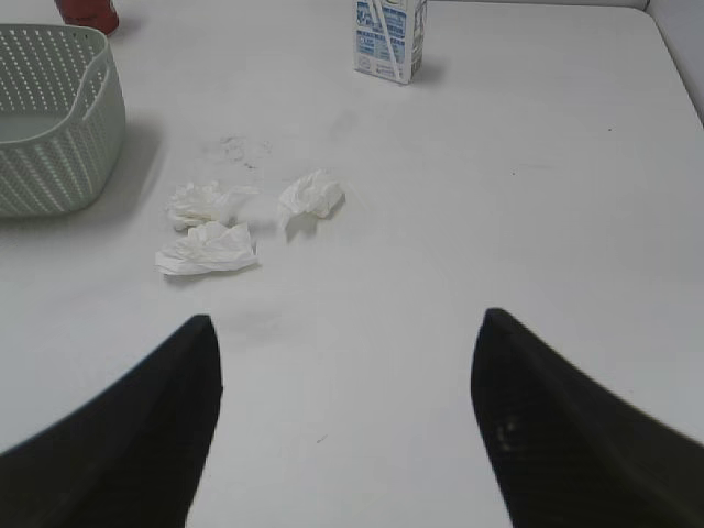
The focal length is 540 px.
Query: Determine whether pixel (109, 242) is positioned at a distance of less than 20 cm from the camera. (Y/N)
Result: N
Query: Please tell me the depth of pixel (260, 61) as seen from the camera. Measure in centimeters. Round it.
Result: I'd estimate 53 cm.
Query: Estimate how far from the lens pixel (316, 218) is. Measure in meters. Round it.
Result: Approximately 0.40 m.
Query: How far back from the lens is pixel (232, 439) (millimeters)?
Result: I'd say 302 mm.
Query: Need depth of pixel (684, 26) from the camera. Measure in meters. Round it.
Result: Looks like 0.52 m.
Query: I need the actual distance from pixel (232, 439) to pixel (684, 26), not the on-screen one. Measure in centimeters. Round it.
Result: It's about 54 cm.
